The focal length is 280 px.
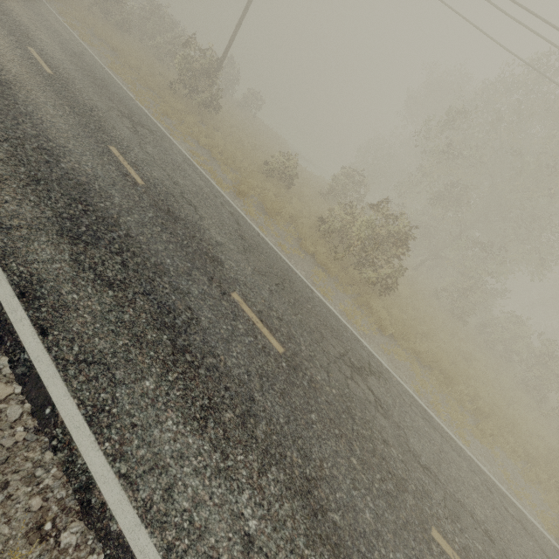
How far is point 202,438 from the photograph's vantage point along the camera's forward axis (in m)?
3.90

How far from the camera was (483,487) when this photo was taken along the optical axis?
273 inches

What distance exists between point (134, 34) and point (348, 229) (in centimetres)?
2529

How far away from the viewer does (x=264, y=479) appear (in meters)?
3.98

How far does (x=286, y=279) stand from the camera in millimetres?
8633

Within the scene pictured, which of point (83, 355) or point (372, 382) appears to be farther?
point (372, 382)

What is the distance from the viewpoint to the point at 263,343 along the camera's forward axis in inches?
233

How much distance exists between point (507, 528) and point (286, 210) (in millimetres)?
12450

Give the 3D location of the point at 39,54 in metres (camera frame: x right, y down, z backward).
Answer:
(-8.36, -7.84, -9.74)

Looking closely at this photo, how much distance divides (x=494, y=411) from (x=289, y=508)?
33.9ft

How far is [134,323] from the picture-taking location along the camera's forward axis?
4.55 meters

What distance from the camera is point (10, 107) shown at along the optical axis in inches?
264

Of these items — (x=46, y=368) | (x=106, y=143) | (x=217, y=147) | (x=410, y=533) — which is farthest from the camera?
(x=217, y=147)

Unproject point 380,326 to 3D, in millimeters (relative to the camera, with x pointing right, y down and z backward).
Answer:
(3843, 1780, -10648)

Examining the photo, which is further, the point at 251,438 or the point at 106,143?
the point at 106,143

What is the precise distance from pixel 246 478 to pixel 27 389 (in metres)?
2.97

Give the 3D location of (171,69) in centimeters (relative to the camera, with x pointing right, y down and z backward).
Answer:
(-837, -1630, -2169)

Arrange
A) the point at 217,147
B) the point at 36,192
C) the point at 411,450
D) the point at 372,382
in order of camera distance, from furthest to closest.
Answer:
the point at 217,147
the point at 372,382
the point at 411,450
the point at 36,192

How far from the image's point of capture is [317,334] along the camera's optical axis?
7398mm

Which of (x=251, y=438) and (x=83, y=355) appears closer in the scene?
(x=83, y=355)

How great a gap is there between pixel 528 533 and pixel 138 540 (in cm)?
903

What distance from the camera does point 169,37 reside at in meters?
21.9

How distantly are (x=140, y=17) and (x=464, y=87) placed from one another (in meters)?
30.1
